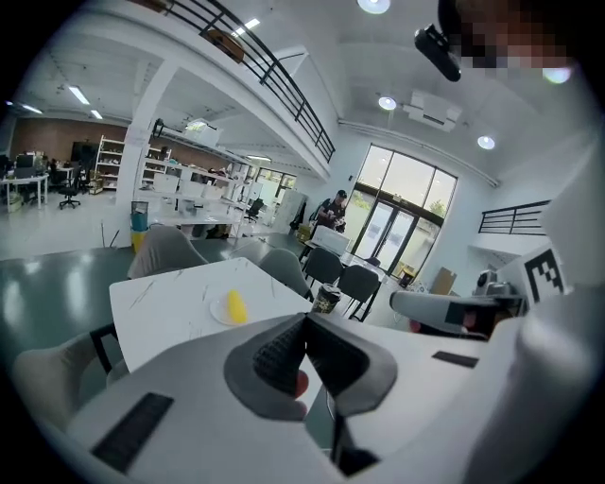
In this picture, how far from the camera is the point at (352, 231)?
16.4 feet
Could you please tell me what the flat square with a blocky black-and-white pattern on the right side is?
A fiducial marker
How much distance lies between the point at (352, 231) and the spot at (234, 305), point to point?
16.4 feet
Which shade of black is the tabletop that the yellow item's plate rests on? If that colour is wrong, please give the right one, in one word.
White
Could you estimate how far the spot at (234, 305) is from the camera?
1.5 feet
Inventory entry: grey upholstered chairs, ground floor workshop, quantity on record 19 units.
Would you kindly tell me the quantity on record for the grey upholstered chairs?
19 units
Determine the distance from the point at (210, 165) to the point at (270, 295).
22.5 feet
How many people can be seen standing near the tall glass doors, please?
One person
